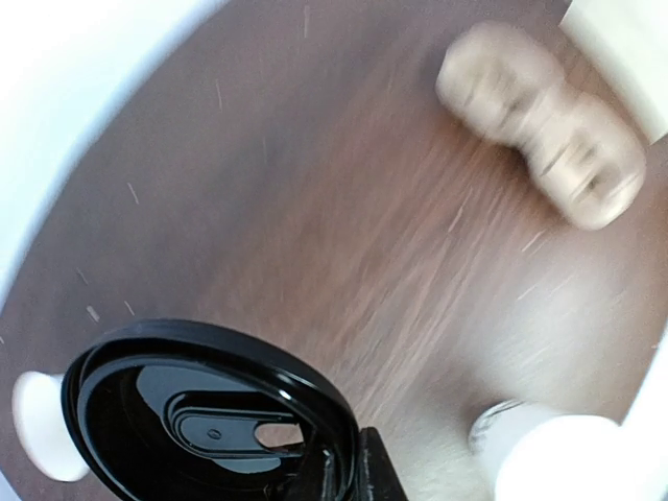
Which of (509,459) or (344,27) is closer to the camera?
(509,459)

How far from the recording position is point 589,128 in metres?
0.279

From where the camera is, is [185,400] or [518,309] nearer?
[185,400]

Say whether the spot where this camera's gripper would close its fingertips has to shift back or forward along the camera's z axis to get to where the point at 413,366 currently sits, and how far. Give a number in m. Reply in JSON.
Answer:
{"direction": "forward", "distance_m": 0.198}

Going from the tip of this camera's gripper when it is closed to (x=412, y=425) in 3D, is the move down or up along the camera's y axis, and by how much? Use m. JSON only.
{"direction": "down", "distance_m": 0.091}

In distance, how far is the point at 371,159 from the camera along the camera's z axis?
12.96 inches

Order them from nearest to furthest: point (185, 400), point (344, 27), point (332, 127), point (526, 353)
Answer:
point (185, 400) < point (526, 353) < point (332, 127) < point (344, 27)

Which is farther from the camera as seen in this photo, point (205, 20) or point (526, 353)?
point (205, 20)

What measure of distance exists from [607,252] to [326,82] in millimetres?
353

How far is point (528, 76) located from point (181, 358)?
0.377 meters

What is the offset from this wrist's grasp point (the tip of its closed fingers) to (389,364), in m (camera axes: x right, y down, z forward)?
(0.039, 0.037, 0.200)

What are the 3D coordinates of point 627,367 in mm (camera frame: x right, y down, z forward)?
(297, 111, 271)

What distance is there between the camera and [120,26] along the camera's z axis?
31.8cm

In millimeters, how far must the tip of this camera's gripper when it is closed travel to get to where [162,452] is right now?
64

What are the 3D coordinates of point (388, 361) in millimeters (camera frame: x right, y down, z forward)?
(40, 87, 294)

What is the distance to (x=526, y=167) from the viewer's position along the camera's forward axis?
0.318 metres

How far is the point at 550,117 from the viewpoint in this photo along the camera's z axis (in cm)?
28.4

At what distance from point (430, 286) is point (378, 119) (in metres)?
0.175

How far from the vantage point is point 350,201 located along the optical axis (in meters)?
0.322

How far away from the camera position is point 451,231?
1.021ft

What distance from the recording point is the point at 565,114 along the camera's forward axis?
0.284 meters

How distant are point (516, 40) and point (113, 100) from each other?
0.541m

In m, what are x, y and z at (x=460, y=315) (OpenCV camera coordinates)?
(0.104, 0.049, 0.296)

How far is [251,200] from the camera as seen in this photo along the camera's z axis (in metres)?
0.329

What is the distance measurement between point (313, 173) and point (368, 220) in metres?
0.071

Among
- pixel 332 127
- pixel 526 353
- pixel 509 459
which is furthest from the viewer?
pixel 332 127

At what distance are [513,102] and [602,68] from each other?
20.4cm
